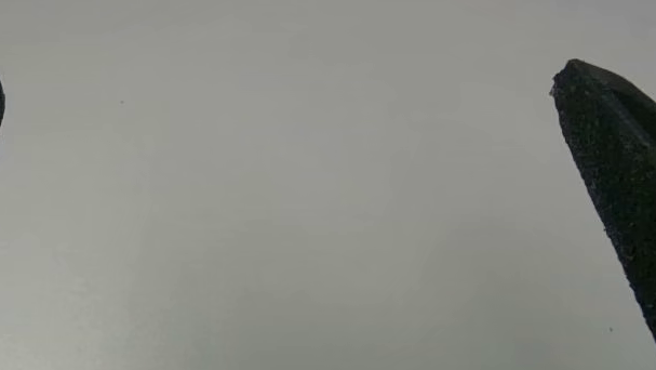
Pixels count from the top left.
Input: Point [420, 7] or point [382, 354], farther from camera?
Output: Point [420, 7]
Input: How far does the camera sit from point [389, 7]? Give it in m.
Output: Around 0.379 m
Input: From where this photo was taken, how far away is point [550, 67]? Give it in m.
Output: Around 0.351 m
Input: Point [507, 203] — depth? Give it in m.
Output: Around 0.290 m
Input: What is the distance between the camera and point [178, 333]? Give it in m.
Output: Around 0.239 m
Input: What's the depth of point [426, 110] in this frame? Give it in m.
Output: Around 0.324 m
